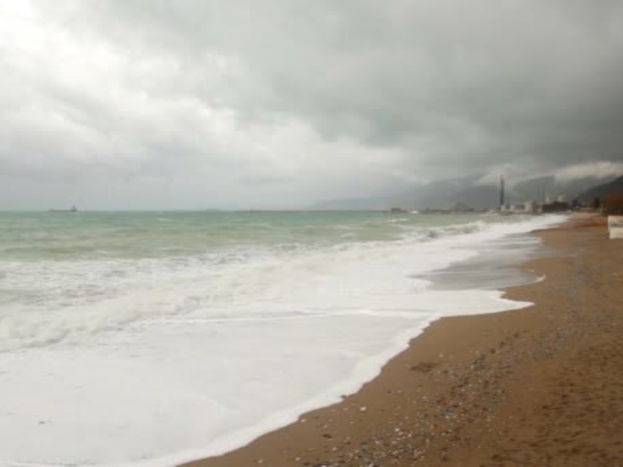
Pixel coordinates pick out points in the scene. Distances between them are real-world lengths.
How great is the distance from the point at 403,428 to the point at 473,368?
179cm

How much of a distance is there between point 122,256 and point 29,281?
280 inches

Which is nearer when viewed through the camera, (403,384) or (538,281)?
(403,384)

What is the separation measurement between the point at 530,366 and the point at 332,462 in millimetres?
3006

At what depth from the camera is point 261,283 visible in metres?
12.6

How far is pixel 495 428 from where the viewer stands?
11.5 ft

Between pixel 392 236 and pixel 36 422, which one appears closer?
pixel 36 422

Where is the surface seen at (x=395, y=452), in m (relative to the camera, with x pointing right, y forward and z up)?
(0.66, 3.25, -1.71)

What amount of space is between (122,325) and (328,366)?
448cm

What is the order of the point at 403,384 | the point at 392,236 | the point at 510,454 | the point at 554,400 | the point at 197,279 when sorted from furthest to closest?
the point at 392,236, the point at 197,279, the point at 403,384, the point at 554,400, the point at 510,454

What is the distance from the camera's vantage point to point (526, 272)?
1360 centimetres

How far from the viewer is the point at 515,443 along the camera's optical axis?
3.27m

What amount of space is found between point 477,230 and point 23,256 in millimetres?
43210

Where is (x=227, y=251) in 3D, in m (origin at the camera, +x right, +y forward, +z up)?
(-4.32, 22.51, -0.97)

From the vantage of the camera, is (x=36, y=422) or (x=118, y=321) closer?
(x=36, y=422)

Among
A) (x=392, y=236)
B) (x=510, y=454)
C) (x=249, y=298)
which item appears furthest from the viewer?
(x=392, y=236)

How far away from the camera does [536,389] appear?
4212mm

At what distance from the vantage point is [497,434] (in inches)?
134

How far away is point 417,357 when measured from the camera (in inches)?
221

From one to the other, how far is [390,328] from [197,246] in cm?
1965

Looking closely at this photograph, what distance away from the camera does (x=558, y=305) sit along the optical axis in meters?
8.27

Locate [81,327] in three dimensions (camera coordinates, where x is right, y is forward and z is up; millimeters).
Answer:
(-4045, 7869, -1662)

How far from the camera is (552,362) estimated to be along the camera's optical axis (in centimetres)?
498
